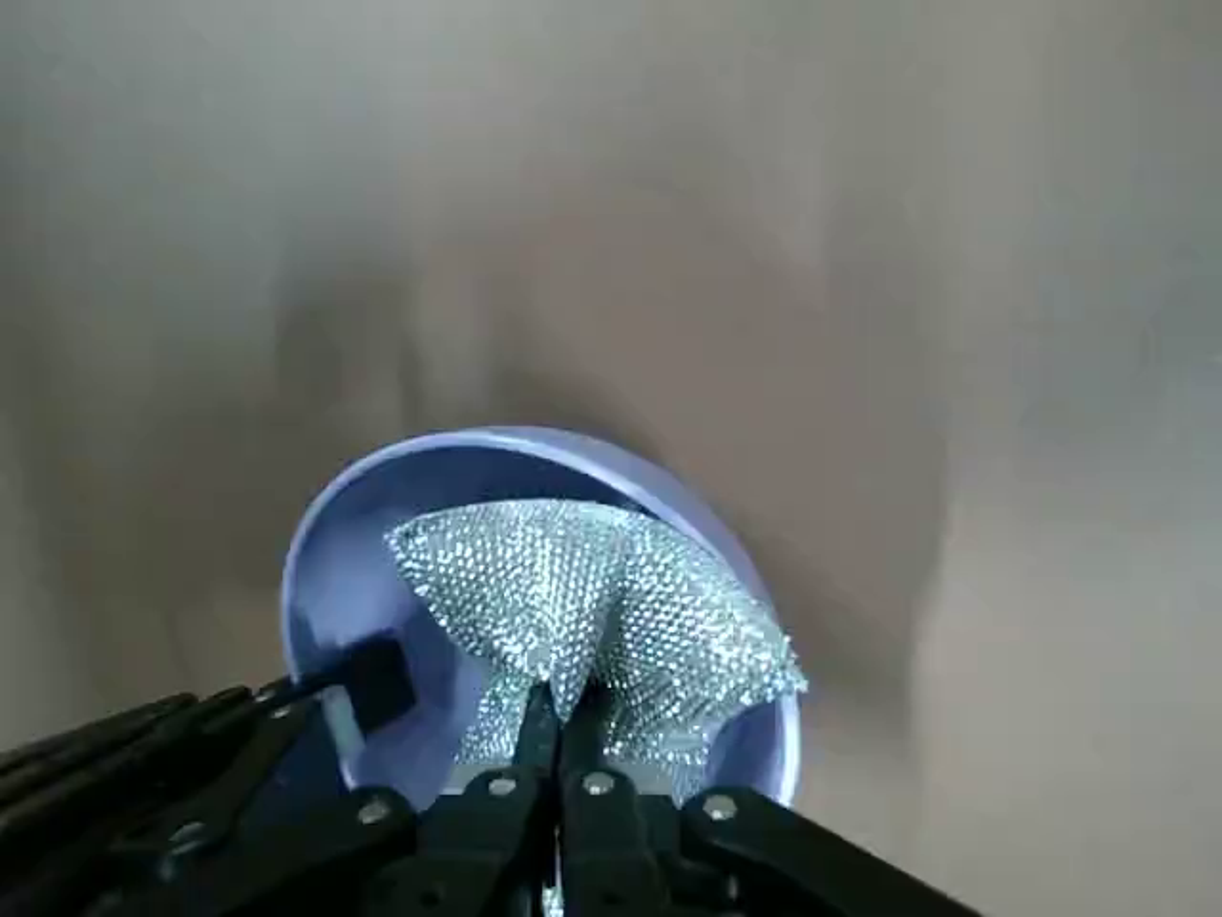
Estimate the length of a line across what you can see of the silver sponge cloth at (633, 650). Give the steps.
Actual size ~ 7.6 cm
Endpoints: (434, 616), (805, 680)
Size in pixels = sqrt((805 - 434)**2 + (680 - 616)**2) = 376 px
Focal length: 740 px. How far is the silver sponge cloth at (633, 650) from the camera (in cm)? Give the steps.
Distance = focal length * actual size / size in pixels = 740 * 7.6 / 376 = 15.0 cm
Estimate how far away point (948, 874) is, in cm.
23.0
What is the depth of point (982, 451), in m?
0.19
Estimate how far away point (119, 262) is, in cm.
25.5
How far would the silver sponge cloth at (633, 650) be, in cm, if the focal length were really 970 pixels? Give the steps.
Distance = focal length * actual size / size in pixels = 970 * 7.6 / 376 = 19.6 cm
